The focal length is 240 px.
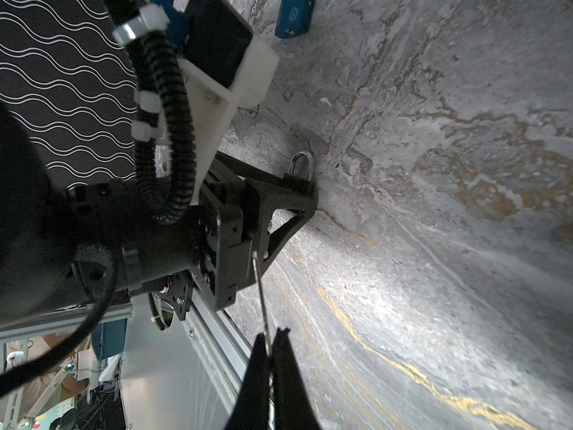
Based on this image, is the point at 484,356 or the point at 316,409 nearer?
the point at 484,356

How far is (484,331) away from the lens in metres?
0.126

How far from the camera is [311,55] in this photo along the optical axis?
0.212 meters

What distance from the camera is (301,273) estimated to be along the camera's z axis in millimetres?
214

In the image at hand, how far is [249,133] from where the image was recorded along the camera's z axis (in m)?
0.279

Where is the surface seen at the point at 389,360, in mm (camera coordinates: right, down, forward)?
(64, 86, 158)

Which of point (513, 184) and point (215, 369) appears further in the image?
point (215, 369)

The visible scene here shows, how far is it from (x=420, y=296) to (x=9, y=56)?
2.443 ft

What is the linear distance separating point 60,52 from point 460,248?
2.407 feet

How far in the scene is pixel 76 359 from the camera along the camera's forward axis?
0.977 m

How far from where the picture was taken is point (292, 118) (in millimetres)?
228

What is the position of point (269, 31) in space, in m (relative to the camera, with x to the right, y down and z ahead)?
(-0.019, -0.187, 0.257)

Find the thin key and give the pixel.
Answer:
[262, 297]

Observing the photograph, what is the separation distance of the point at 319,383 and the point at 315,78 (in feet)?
0.777

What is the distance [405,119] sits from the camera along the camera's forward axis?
0.155 m

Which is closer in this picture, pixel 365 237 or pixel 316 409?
pixel 365 237

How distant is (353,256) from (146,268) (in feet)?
0.439

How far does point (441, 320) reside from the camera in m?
0.139
